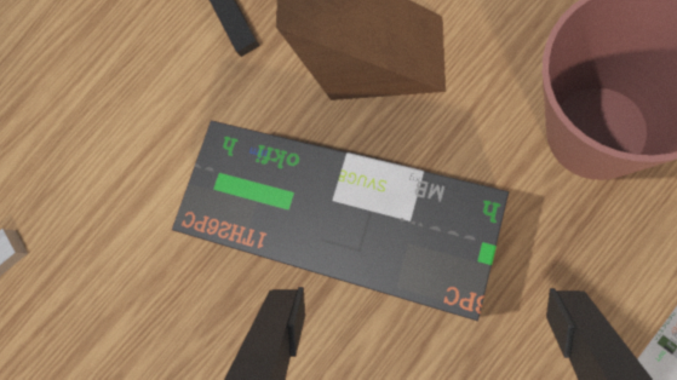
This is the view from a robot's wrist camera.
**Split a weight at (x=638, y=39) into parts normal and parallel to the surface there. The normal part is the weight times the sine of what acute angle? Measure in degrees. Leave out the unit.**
8

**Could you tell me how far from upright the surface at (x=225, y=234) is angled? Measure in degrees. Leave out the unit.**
90

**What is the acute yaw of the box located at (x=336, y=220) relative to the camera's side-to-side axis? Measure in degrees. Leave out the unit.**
17

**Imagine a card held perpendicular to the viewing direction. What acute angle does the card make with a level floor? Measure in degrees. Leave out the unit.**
18

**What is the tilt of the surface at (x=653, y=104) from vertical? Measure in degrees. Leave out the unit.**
8

